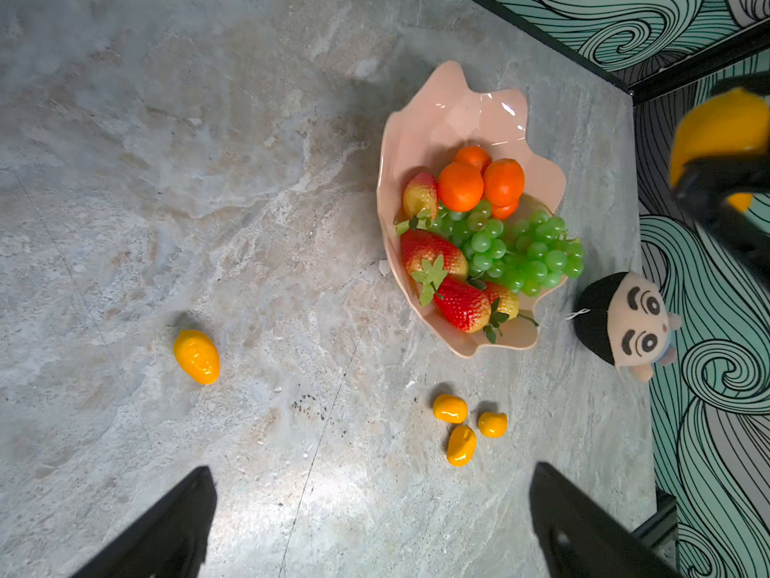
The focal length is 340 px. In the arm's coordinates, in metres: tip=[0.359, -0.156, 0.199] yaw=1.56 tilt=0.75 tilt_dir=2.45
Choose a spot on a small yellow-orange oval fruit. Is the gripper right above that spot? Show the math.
Small yellow-orange oval fruit: pixel (195, 352)
Spot straight below the gripper: (247, 376)
Gap right in the image ≈ -0.037 m
Gap up in the image ≈ 0.021 m
Image right, in the arm's axes = (cos(yaw), sin(yaw)) = (cos(1.56), sin(1.56)) = (0.011, 1.000)
Image up, in the arm's axes = (-sin(yaw), cos(yaw)) = (-1.000, 0.011)
Move = gap right × image right + gap up × image up = -0.037 × (0.011, 1.000) + 0.021 × (-1.000, 0.011) = (-0.021, -0.037) m
Target = tip + move = (0.359, -0.156) + (-0.021, -0.037) = (0.338, -0.193) m
Length of the move = √((-0.021)² + (-0.037)²) = 0.043 m
Lined up (within 0.02 m)? 0.043 ≥ 0.02, so no
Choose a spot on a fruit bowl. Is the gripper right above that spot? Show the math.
Fruit bowl: pixel (449, 118)
Spot straight below the gripper: (247, 376)
Gap right in the image ≈ 0.176 m
Gap up in the image ≈ 0.225 m
Image right, in the arm's axes = (cos(yaw), sin(yaw)) = (cos(1.56), sin(1.56)) = (0.011, 1.000)
Image up, in the arm's axes = (-sin(yaw), cos(yaw)) = (-1.000, 0.011)
Move = gap right × image right + gap up × image up = 0.176 × (0.011, 1.000) + 0.225 × (-1.000, 0.011) = (-0.223, 0.178) m
Target = tip + move = (0.359, -0.156) + (-0.223, 0.178) = (0.136, 0.022) m
Length of the move = √((-0.223)² + 0.178²) = 0.285 m
Lined up (within 0.02 m)? 0.285 ≥ 0.02, so no
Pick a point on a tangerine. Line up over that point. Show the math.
Tangerine: pixel (459, 179)
Spot straight below the gripper: (247, 376)
Gap right in the image ≈ 0.168 m
Gap up in the image ≈ 0.160 m
Image right, in the arm's axes = (cos(yaw), sin(yaw)) = (cos(1.56), sin(1.56)) = (0.011, 1.000)
Image up, in the arm's axes = (-sin(yaw), cos(yaw)) = (-1.000, 0.011)
Move = gap right × image right + gap up × image up = 0.168 × (0.011, 1.000) + 0.160 × (-1.000, 0.011) = (-0.158, 0.170) m
Target = tip + move = (0.359, -0.156) + (-0.158, 0.170) = (0.201, 0.014) m
Length of the move = √((-0.158)² + 0.170²) = 0.232 m
Lined up before the move (within 0.02 m)? 0.232 ≥ 0.02, so no
